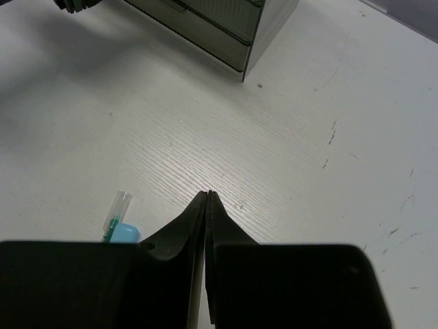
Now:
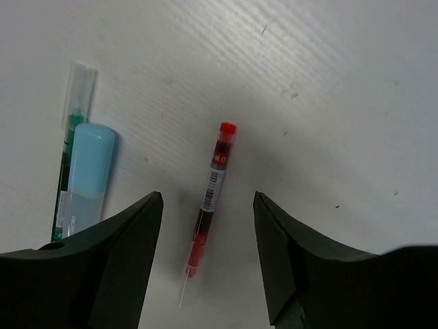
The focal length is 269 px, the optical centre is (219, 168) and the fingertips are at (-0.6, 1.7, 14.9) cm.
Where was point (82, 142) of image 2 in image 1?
[119, 233]
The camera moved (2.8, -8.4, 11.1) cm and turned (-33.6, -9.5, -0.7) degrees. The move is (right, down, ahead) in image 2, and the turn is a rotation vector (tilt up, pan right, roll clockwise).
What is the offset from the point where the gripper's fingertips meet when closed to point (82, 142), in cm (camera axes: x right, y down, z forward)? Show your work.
Same point in image 1: (119, 233)
Lens distortion: small
With the camera's turn undone = (119, 233) rotated by (33.6, 9.5, 0.7) degrees = (166, 69)
Parallax in x = 166 - 82 = 84 px
Pixels from centre = 166 - 219 = -53 px
Depth = (focal length × move right - pixels from centre × move ahead) / parallax = (269 × 2.8 - (-53) × 11.1) / 84 = (753.2 - (-588.3)) / 84 = 1341.5 / 84 = 16.0 cm
Right of the camera = (x - centre x) × depth / focal length = (82 - 219) × 16.0 / 269 = -8.1 cm
Down from the camera = (y - centre y) × depth / focal length = (142 - 168) × 16.0 / 269 = -1.5 cm
From the fingertips = (right, down, depth) - fingertips = (-8.1, -1.5, 16.0) - (-0.6, 1.7, 14.9) = (-7.5, -3.2, 1.1) cm
Would the fingertips close on that exact spot? no
